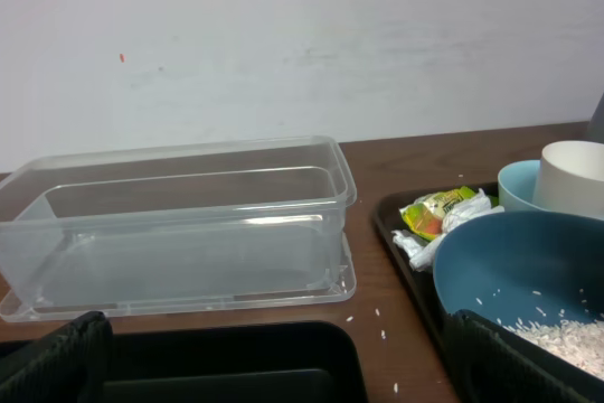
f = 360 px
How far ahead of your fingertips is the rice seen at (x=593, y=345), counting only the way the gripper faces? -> Approx. 113 mm.
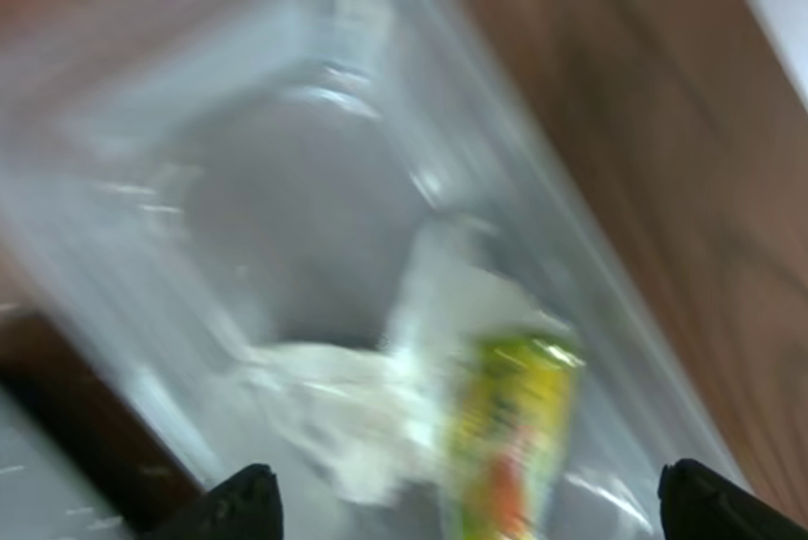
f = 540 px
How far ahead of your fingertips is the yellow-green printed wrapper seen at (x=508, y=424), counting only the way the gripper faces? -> Approx. 115 mm.
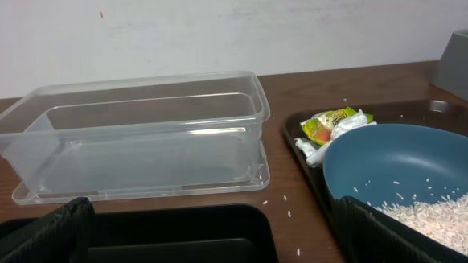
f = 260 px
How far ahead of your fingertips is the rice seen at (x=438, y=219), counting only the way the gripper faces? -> Approx. 115 mm.
